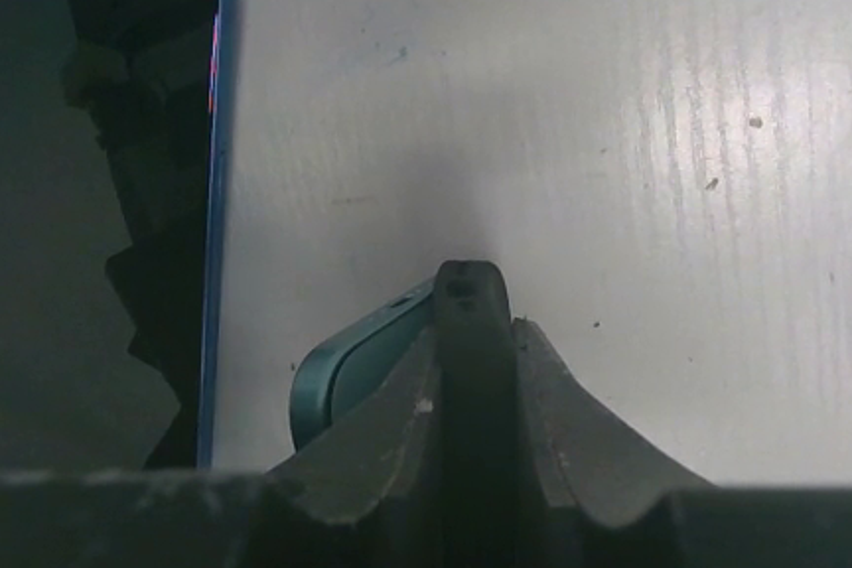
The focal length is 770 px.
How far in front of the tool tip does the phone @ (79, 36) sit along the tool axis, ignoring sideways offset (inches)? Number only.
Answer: 2.6
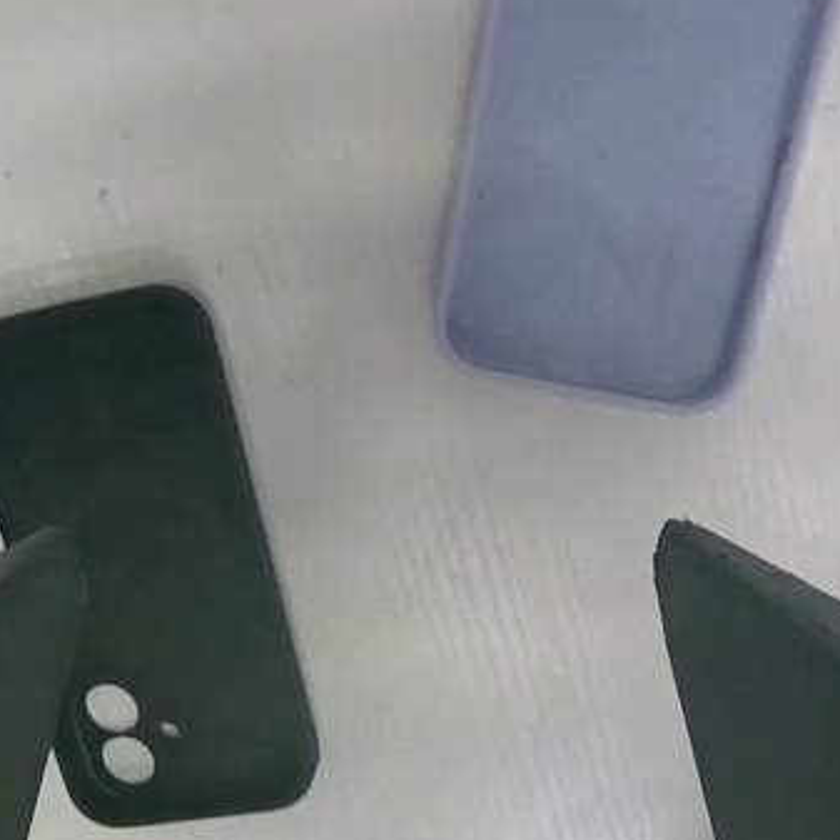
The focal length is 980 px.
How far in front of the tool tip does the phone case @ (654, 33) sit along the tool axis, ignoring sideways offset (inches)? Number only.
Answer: 5.2
